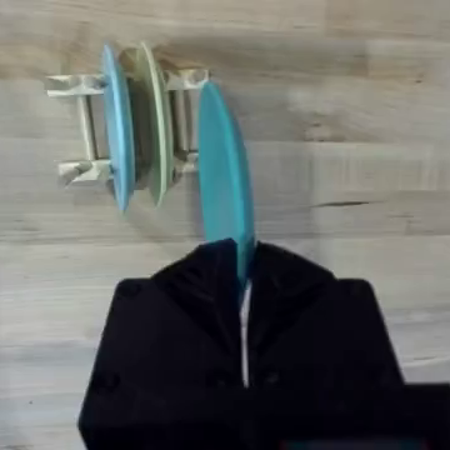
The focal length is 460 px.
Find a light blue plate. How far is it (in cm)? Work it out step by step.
Location: (115, 91)
Edge pixels: (110, 46), (127, 204)
Apparent size = sqrt((127 - 110)^2 + (204 - 46)^2) = 159 px
Actual size ≈ 10.0 cm
Distance from the camera = focal length * actual size / apparent size = 460 * 10.0 / 159 = 28.9 cm
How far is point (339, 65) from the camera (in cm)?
40.4
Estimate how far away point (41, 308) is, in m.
0.406
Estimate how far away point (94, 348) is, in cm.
42.2
